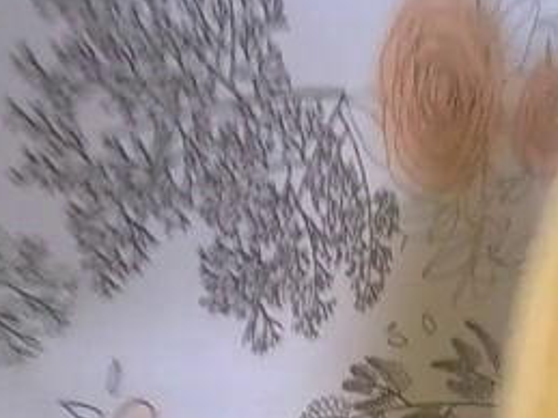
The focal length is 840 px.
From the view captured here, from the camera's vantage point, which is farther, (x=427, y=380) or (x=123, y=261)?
(x=427, y=380)

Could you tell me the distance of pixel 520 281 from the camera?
19.6cm

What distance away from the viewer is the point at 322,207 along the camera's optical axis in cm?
15.0

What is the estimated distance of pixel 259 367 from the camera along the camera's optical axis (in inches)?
5.56

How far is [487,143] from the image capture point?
0.18 m

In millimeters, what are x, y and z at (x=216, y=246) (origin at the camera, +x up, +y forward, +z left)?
(-6, 134, 10)

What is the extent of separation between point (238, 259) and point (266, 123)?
2.3 centimetres

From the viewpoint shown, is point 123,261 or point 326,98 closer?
point 123,261

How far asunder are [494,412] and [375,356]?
47 millimetres

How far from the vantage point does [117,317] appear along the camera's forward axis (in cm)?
12.2

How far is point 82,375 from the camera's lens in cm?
11.8

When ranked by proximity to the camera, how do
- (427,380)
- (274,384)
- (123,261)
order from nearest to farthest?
(123,261) < (274,384) < (427,380)

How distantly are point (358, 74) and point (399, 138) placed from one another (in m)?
0.02

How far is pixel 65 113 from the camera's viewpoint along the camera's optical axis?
115mm

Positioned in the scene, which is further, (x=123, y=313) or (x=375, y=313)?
(x=375, y=313)

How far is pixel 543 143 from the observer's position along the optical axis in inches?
7.86

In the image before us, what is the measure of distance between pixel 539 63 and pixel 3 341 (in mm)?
138

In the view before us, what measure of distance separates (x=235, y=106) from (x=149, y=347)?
40 millimetres

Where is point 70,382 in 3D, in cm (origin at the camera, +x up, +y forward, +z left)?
(-2.5, 11.7, 3.0)

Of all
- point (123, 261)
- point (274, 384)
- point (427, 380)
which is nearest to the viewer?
point (123, 261)

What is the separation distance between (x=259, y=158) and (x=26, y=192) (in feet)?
0.14

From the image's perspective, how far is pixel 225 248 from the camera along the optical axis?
5.33 inches

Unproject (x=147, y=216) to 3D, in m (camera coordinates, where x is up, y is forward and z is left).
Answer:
(-0.001, 0.125, 0.020)
